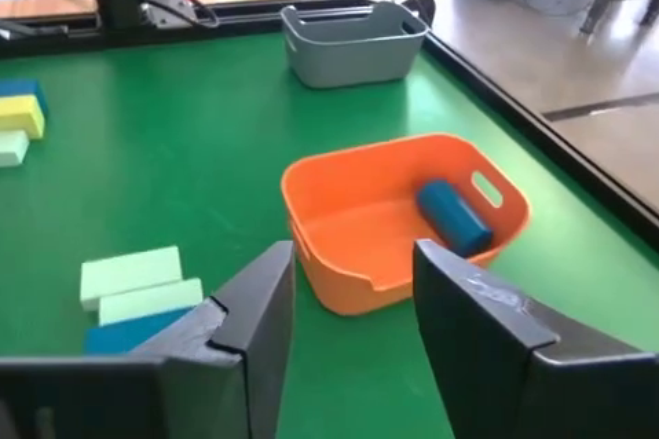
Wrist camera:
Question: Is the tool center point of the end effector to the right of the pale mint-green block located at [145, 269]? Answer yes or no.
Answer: yes

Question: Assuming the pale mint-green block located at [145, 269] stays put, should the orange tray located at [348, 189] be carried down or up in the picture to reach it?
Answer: down

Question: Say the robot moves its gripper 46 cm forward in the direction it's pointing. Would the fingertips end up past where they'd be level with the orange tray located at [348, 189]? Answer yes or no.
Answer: yes

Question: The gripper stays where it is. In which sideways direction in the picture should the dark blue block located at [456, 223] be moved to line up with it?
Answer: left

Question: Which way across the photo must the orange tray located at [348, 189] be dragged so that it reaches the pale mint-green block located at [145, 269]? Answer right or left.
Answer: left

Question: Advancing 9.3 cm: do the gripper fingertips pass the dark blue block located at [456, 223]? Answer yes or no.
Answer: no

